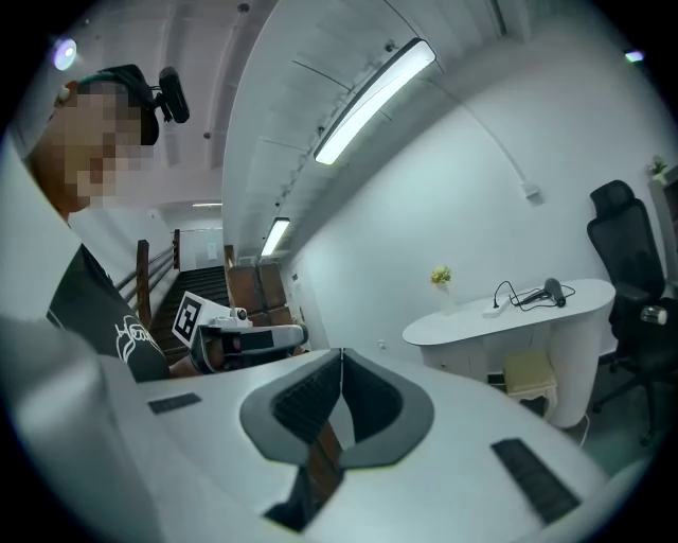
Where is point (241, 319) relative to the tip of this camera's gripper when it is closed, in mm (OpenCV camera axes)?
(-149, 23, 114)

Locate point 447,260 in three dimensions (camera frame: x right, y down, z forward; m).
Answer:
(0.864, -0.087, 1.152)

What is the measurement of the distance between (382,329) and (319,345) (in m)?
1.826

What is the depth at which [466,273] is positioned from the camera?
41.11 inches

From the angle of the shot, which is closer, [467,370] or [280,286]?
[280,286]

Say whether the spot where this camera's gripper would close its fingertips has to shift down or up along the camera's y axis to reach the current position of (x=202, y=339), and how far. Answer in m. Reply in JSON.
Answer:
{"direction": "down", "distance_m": 0.033}

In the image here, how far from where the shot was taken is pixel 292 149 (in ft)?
4.651

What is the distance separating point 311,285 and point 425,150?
263.9cm

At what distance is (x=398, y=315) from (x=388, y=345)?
0.437 meters

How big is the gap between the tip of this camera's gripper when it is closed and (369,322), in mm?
1972

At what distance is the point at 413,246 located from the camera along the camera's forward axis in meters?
1.376

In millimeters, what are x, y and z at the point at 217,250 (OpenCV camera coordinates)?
(-3094, -511, 3438)

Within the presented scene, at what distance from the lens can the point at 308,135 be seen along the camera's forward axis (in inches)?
51.47

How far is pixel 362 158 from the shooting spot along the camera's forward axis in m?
1.649

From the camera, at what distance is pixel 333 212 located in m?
2.215

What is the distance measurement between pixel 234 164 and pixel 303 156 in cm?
77.2

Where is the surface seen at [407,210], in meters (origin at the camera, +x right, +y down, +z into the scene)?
(0.616, -0.560, 1.364)

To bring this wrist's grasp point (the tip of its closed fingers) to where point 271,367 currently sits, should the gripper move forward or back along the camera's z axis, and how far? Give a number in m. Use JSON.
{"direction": "back", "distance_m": 0.034}

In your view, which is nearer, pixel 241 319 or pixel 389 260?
pixel 241 319

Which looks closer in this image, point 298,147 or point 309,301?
point 298,147

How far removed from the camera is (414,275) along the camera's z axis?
140.2 centimetres

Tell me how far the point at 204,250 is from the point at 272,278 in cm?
420.1

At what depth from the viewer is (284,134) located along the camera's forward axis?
121.4 centimetres

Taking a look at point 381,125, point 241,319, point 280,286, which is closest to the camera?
point 241,319

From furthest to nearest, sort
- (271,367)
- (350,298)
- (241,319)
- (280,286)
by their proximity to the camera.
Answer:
(350,298) → (280,286) → (241,319) → (271,367)

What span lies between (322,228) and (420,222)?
156.0 cm

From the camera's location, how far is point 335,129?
0.987 m
